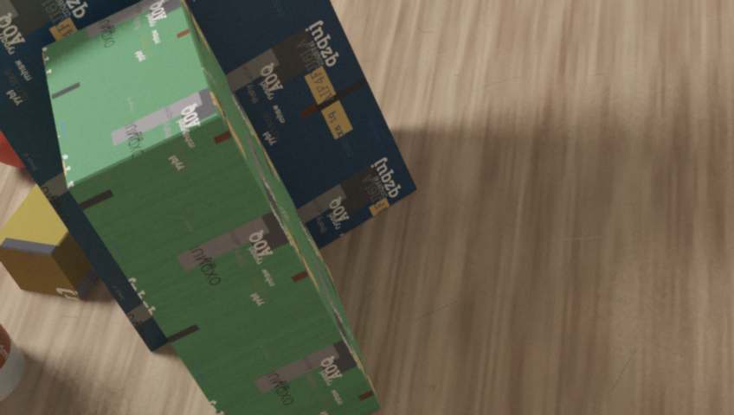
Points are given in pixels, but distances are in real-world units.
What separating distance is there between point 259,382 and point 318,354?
0.027 metres

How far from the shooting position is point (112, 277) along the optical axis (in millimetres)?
748

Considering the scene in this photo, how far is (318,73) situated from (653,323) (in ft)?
0.620

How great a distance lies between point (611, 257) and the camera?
0.720m

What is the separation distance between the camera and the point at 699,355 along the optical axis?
2.178 ft

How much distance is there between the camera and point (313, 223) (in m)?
0.781

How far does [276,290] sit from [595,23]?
0.280 metres

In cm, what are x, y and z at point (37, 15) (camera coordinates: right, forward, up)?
(-13.6, 66.3, 7.9)

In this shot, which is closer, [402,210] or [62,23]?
[62,23]

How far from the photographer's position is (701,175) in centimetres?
73.6

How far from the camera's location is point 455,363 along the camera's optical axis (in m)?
0.708

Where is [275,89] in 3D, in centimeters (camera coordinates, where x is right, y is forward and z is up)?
(-4.1, 73.1, 5.4)

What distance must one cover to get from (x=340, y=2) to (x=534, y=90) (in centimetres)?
16.5

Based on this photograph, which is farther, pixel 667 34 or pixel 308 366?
pixel 667 34

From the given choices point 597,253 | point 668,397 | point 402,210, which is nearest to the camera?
point 668,397

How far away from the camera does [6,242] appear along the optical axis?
0.823 m

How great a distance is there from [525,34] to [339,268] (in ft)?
0.572

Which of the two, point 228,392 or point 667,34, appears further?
point 667,34

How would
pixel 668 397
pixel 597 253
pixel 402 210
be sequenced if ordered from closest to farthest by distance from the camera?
pixel 668 397
pixel 597 253
pixel 402 210

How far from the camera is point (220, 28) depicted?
0.702m

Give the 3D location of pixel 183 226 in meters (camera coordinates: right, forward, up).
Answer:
(-0.070, 0.616, -0.007)

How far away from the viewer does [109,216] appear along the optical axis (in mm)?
604

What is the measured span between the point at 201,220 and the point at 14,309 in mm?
261
